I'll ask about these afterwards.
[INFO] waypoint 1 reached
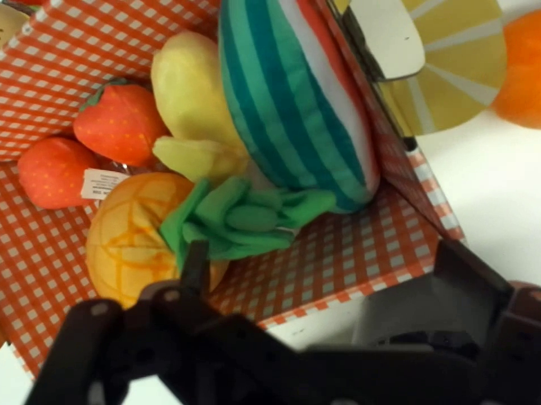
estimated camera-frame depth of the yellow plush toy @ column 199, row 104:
21 cm
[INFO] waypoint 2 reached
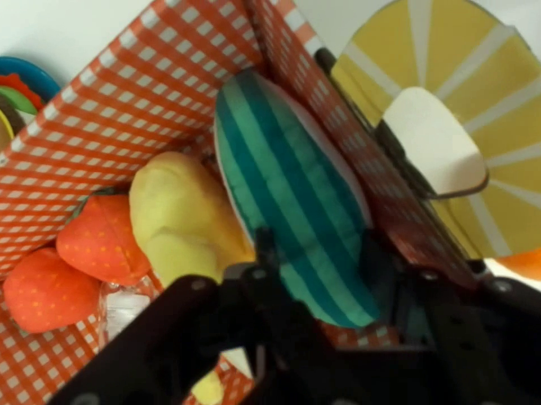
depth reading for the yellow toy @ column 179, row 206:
19 cm
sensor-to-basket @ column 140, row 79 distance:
15 cm
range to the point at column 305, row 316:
10 cm
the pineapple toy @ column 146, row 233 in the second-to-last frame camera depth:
20 cm
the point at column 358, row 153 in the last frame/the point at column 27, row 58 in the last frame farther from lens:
the point at column 27, row 58 in the last frame
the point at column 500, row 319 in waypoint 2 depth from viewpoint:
12 cm
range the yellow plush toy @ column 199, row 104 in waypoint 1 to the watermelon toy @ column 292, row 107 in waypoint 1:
6 cm
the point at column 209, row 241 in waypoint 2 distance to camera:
19 cm
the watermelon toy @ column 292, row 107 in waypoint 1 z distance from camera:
17 cm
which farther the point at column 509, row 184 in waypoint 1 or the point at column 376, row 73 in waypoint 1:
the point at column 509, row 184 in waypoint 1
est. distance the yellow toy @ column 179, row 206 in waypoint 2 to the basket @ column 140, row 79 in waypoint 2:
6 cm
